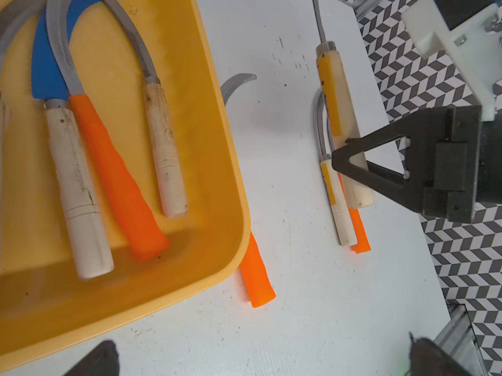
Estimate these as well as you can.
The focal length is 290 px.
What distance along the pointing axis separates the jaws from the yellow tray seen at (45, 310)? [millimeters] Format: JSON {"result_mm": 76}
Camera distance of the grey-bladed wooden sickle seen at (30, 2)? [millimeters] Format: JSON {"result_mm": 253}
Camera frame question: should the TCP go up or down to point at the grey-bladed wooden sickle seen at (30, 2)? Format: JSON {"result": "up"}
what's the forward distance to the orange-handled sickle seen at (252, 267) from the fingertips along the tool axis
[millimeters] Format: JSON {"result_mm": 176}
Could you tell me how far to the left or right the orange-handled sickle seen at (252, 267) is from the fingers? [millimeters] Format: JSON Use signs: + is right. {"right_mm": 13}
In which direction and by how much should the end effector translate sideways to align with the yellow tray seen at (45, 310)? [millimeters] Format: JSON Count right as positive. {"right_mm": -132}
